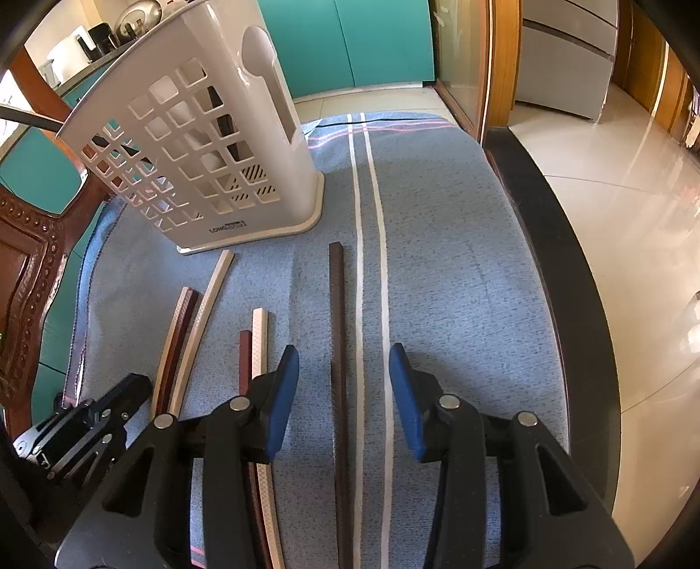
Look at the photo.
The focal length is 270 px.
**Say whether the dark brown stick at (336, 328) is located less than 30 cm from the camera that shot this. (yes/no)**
Yes.

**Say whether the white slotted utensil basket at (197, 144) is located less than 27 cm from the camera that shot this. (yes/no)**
Yes.

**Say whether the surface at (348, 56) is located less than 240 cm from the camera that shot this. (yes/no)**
Yes.

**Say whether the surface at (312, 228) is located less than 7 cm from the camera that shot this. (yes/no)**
No.

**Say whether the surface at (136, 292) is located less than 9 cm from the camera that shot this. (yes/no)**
No.

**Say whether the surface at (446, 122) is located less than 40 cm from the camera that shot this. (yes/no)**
Yes.

